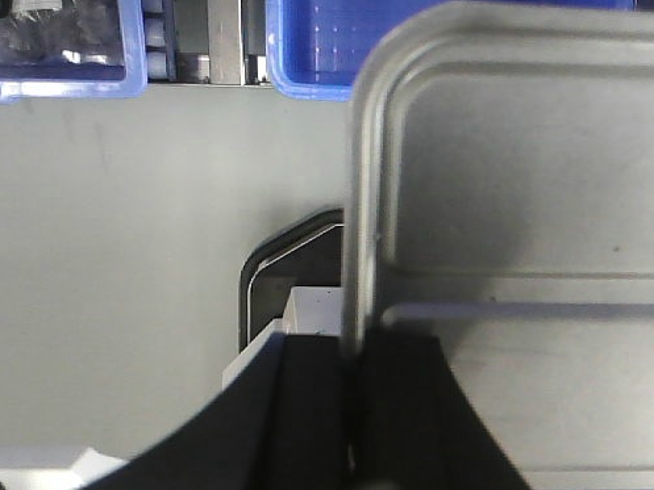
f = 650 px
The spot at pixel (138, 302) further away than the spot at pixel (198, 453)? Write 1 for yes and 0 for no.
Answer: 1
If you stretched a string from the spot at pixel (594, 401) straight to the spot at pixel (138, 302), how long would it be, in cm? Just the number.
Answer: 96.0
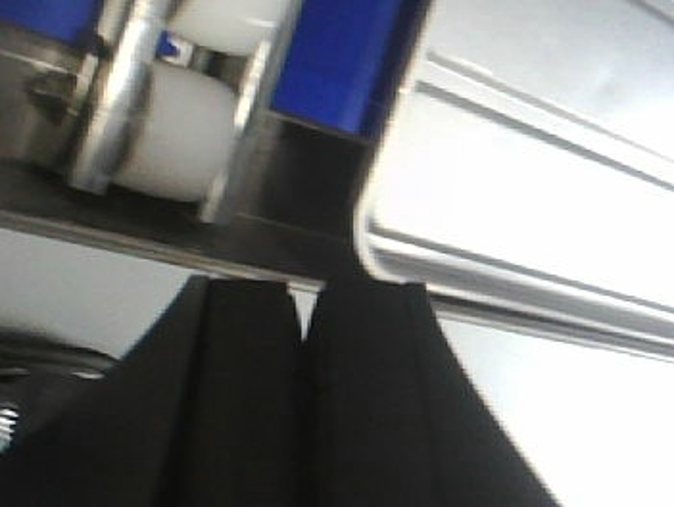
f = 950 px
The spot at pixel (592, 283) further away than the spot at pixel (454, 141)? Write 1 for yes and 0 for no.
Answer: 1
If you stretched a string from the spot at pixel (459, 41) straight to the spot at pixel (52, 469), how long would it be, in cm? Just the number.
Answer: 18.7
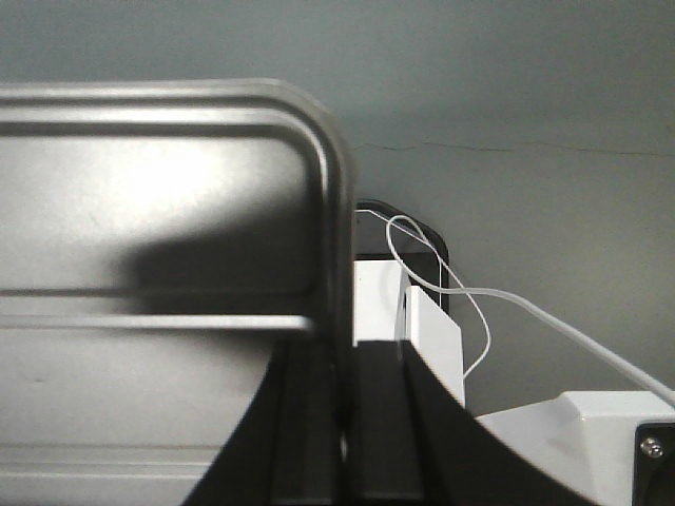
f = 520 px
The spot at pixel (129, 177) further away than the spot at pixel (638, 338)? Write 1 for yes and 0 for no.
Answer: 0
If you stretched a string from the spot at pixel (380, 365) straight to the spot at pixel (638, 338), how long would it be, in cm? Just the number.
Answer: 116.8
